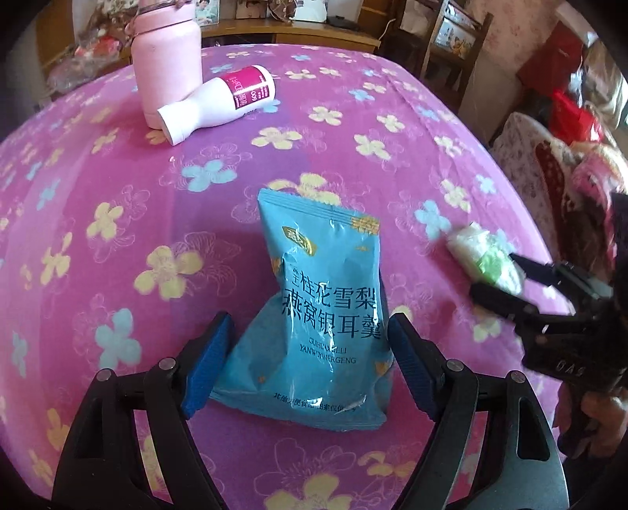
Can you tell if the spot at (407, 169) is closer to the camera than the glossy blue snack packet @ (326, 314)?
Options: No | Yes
No
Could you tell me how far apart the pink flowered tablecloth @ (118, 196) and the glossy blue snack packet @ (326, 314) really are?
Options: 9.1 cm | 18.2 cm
18.2 cm
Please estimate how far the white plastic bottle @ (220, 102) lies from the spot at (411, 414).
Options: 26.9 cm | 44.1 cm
26.9 cm
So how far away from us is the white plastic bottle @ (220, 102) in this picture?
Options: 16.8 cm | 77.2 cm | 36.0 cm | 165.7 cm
16.8 cm
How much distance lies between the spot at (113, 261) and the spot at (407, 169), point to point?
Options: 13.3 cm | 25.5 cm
25.5 cm
